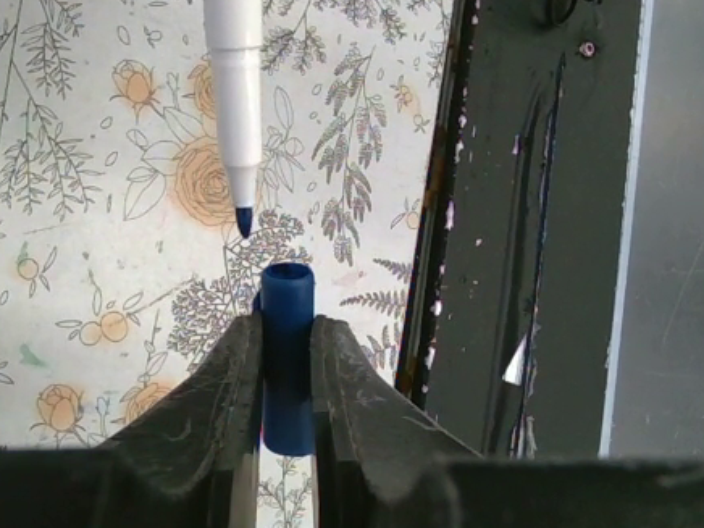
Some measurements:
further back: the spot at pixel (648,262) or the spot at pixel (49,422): the spot at pixel (648,262)
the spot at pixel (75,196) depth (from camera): 28 centimeters
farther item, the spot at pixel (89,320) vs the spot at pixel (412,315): the spot at pixel (412,315)
